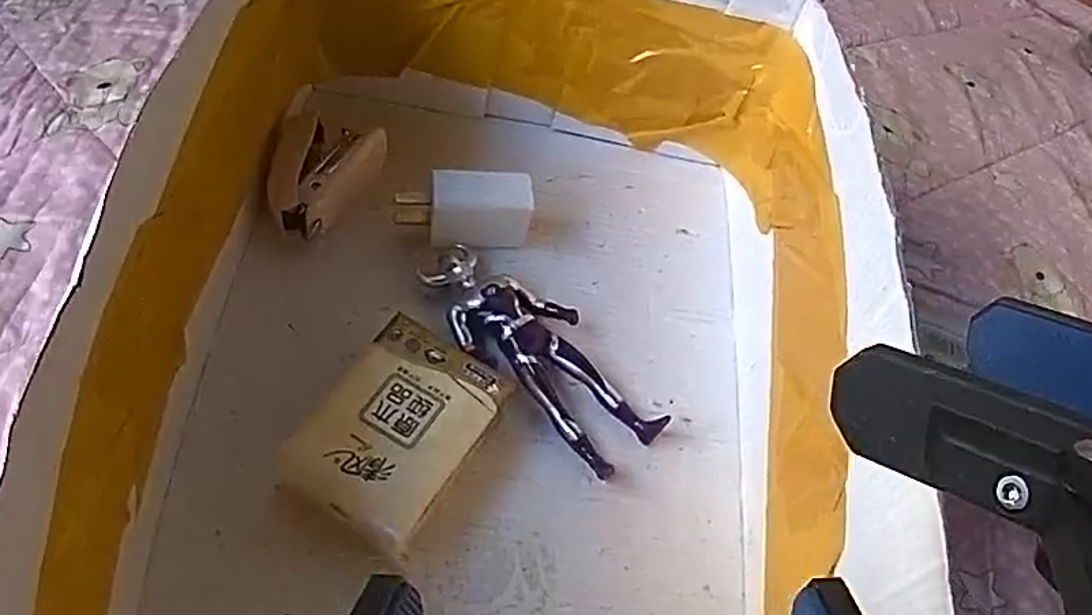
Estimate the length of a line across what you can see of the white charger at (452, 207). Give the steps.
Real size ≈ 6.0 cm
Endpoints: (394, 206), (533, 210)
Size in pixels = √((533 - 394)² + (210 - 206)²) = 139 px
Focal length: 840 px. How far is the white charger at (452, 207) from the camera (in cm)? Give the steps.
Depth = focal length · real size / size in pixels = 840 · 6.0 / 139 = 36.3 cm
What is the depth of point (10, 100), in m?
0.341
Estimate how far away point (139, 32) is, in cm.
38.6
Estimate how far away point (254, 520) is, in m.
0.276
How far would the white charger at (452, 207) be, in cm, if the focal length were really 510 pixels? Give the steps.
Depth = focal length · real size / size in pixels = 510 · 6.0 / 139 = 22.0 cm
